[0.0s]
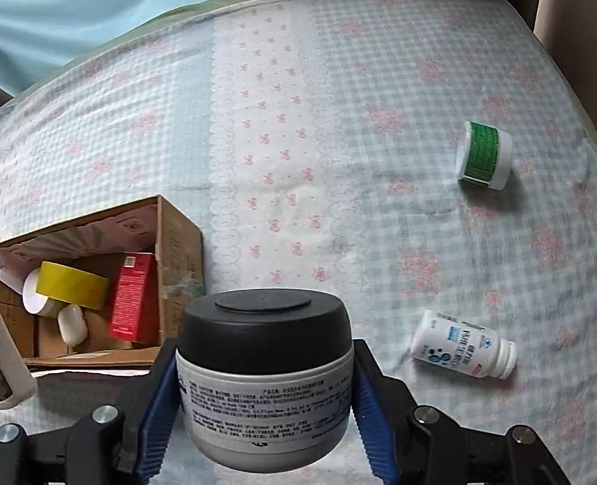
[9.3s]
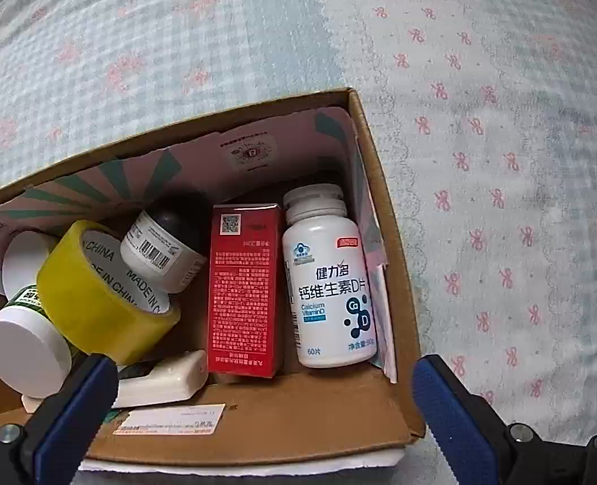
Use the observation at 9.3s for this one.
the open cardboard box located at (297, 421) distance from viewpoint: 14.8 cm
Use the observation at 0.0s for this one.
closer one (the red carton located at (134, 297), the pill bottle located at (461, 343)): the pill bottle
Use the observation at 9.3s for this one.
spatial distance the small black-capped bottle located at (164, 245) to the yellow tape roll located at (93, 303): 5.3 cm
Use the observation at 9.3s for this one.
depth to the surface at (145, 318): 17.4 cm
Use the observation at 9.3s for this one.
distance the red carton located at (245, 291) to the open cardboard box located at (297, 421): 7.8 cm
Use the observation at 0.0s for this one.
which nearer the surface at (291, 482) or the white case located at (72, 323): the surface at (291, 482)
